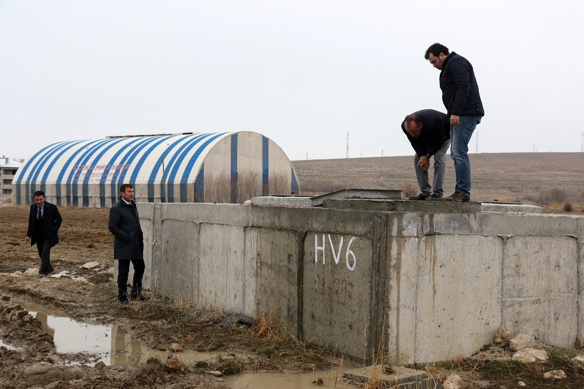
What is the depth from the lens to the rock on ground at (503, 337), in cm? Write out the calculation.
Edge pixels: (500, 325), (500, 347)
True size across the line of sight ≈ 22.4 cm
Apparent size = 347 - 325 = 22 px
Focal length ≈ 640 px
Distance from the camera = focal length × true size / apparent size = 640 × 22.4 / 22 = 651.6 cm
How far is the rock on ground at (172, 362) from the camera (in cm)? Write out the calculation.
Edge pixels: (163, 365), (184, 365)
True size across the line of sight ≈ 19.3 cm
Apparent size = 184 - 163 = 21 px
Distance from the camera = focal length × true size / apparent size = 640 × 19.3 / 21 = 588.2 cm
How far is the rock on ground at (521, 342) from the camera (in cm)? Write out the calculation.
Edge pixels: (509, 344), (535, 339)
True size across the line of sight ≈ 27.2 cm
Apparent size = √((535 - 509)² + (344 - 339)²) = 26 px
Distance from the camera = focal length × true size / apparent size = 640 × 27.2 / 26 = 669.5 cm
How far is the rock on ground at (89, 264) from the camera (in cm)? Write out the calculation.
Edge pixels: (81, 267), (99, 264)
True size across the line of sight ≈ 39.9 cm
Apparent size = √((99 - 81)² + (267 - 264)²) = 18 px
Distance from the camera = focal length × true size / apparent size = 640 × 39.9 / 18 = 1418.7 cm
